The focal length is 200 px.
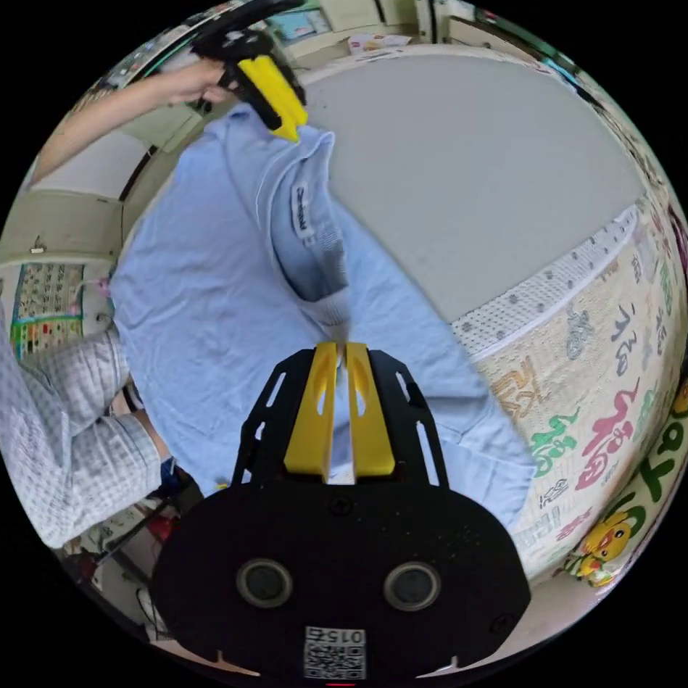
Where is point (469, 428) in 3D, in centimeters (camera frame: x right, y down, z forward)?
(15.5, 10.3, 20.9)

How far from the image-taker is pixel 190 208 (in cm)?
24.0

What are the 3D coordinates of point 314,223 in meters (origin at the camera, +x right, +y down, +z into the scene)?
(-0.033, -0.132, 0.200)

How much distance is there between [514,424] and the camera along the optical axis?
0.20 m

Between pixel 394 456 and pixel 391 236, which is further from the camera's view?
pixel 391 236

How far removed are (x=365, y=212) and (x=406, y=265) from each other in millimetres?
76

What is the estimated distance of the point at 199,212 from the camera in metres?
0.24

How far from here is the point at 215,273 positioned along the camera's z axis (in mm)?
242

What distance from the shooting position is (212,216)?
0.766ft

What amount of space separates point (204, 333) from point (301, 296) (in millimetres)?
172

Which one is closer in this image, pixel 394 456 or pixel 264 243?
pixel 394 456

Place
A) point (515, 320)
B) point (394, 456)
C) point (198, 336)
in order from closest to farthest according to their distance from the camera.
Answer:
point (394, 456), point (515, 320), point (198, 336)

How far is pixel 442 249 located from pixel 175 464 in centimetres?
67.6

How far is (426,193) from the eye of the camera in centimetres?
17.8

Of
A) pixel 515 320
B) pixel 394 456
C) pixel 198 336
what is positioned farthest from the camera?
pixel 198 336

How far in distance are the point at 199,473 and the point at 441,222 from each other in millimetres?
629

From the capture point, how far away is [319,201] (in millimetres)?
195

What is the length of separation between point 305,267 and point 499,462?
0.36 metres

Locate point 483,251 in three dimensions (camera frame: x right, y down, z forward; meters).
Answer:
(0.149, -0.100, 0.176)

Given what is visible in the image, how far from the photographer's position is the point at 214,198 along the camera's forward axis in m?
0.23

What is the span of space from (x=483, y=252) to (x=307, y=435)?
236mm

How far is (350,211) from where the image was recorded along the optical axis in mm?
199

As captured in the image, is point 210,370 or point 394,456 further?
point 210,370
